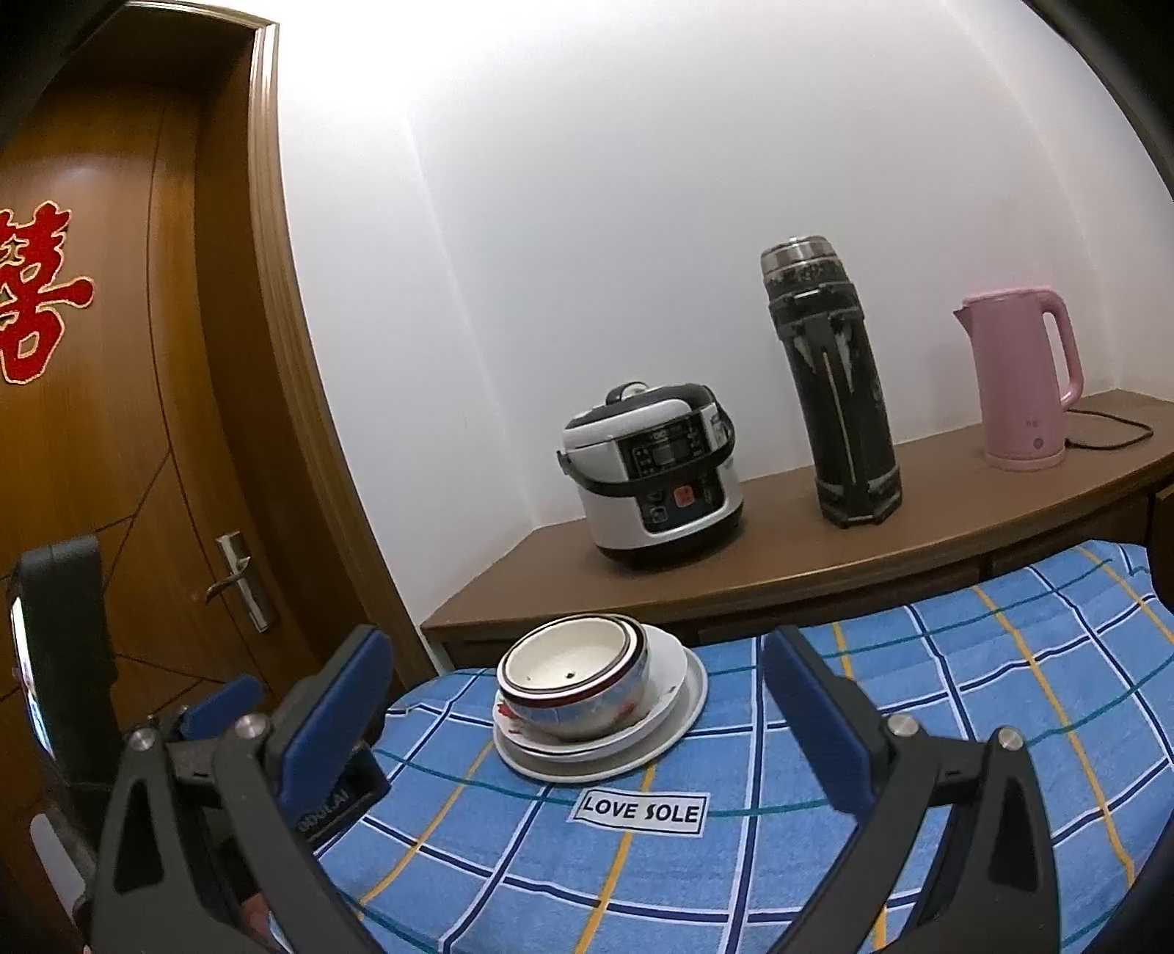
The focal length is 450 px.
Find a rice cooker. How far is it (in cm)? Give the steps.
Pixel: (650, 461)
Endpoints: (620, 386), (695, 551)
Span in the image = sqrt((695 - 620)^2 + (551 - 386)^2) = 181 px
True span: about 22.0 cm
Distance = focal length * true span / span in the image = 450 * 22.0 / 181 = 54.7 cm
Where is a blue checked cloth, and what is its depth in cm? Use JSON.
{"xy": [470, 859], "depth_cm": 24.1}
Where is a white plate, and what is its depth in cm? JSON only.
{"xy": [687, 707], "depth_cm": 33.6}
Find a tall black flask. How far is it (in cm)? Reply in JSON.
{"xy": [817, 312], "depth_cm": 39.5}
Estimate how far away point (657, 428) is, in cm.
49.5
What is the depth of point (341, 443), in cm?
54.3
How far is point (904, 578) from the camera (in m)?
0.364
